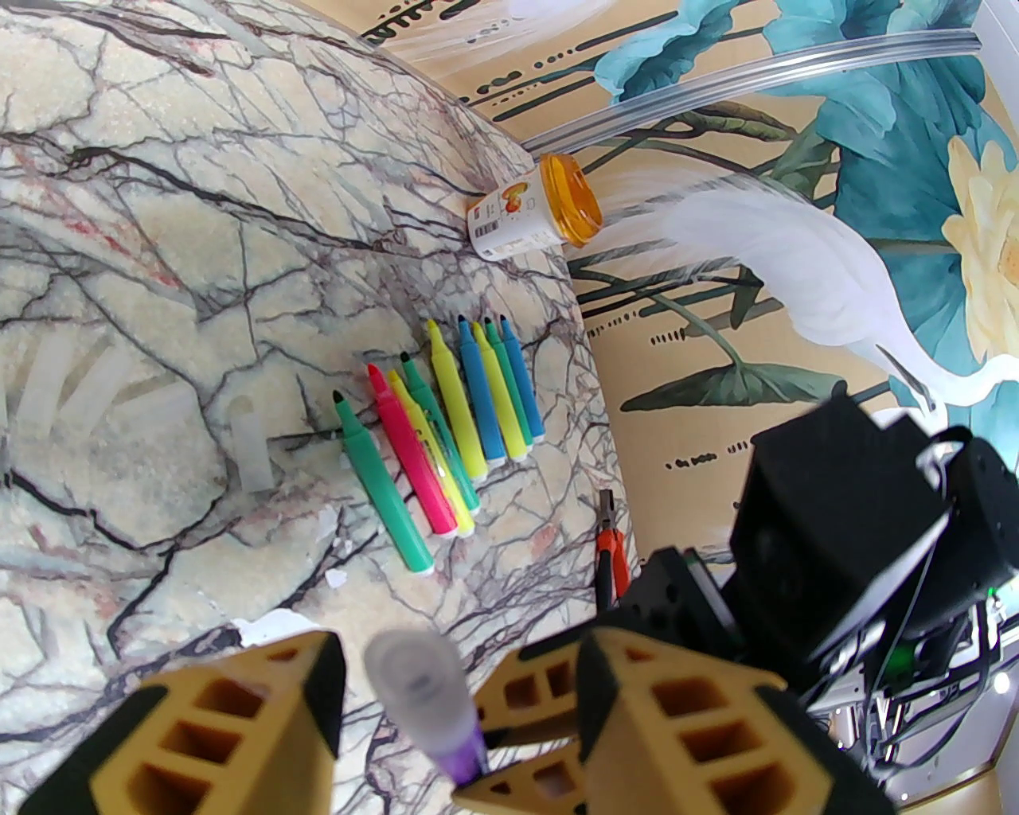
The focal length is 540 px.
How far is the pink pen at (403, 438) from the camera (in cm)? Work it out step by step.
True span ≈ 12.1 cm
Endpoints: (368, 366), (451, 536)
Span in pixels = √((451 − 368)² + (536 − 366)²) = 189 px
Distance = focal length × true span ÷ span in pixels = 540 × 12.1 ÷ 189 = 34.6 cm
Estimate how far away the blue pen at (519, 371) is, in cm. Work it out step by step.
True span ≈ 12.0 cm
Endpoints: (503, 316), (541, 440)
Span in pixels = √((541 − 503)² + (440 − 316)²) = 130 px
Distance = focal length × true span ÷ span in pixels = 540 × 12.0 ÷ 130 = 49.8 cm
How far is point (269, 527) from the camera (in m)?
0.234
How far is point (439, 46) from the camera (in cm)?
49.7
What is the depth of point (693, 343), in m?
0.734
